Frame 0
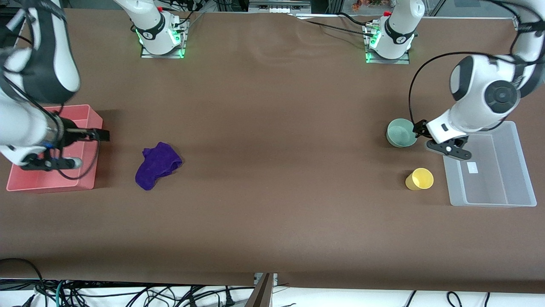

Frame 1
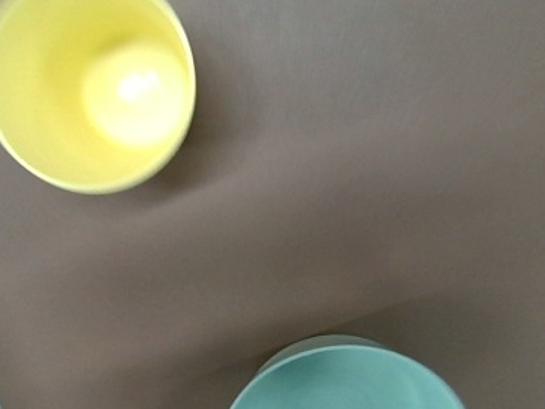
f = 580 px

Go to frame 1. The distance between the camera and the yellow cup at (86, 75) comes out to 28 centimeters.
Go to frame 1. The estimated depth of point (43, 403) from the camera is 31 centimeters.
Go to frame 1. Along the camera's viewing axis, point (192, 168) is 29 centimeters out.
